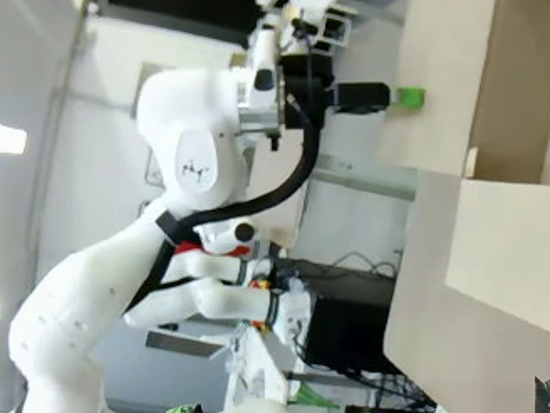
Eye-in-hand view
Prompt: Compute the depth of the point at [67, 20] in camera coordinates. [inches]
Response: 212.2 inches

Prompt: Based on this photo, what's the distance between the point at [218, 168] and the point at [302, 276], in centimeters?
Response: 147.8 centimeters

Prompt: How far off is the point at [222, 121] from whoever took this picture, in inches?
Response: 29.2 inches

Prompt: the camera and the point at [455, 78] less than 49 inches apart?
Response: yes

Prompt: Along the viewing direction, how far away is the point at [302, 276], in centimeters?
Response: 220.0 centimeters

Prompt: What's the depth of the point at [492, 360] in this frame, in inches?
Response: 27.7 inches

